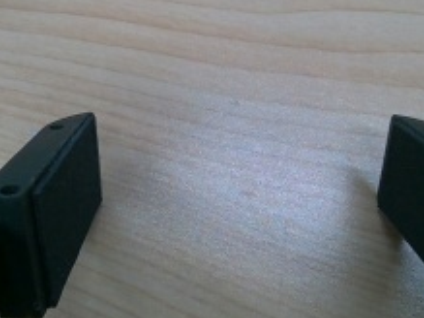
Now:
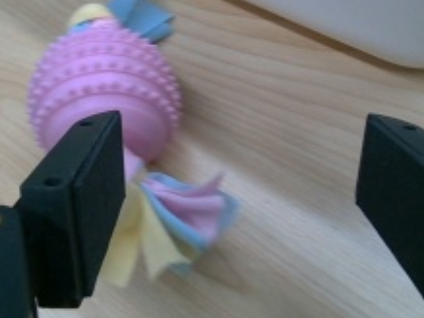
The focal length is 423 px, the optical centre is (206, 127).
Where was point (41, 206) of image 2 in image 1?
on the gripper
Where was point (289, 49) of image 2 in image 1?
out of view
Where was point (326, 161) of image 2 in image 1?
out of view
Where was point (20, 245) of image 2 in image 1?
on the gripper
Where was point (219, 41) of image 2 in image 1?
out of view
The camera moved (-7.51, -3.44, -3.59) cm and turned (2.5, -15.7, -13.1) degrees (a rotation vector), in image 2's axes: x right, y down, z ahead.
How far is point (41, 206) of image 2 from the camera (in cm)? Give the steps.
Same point in image 1: it moves with the camera, so can't triangulate
Depth ≈ 7.0 cm
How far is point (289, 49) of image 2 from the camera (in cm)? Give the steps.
Same point in image 1: out of view, so can't triangulate
Depth ≈ 20.5 cm
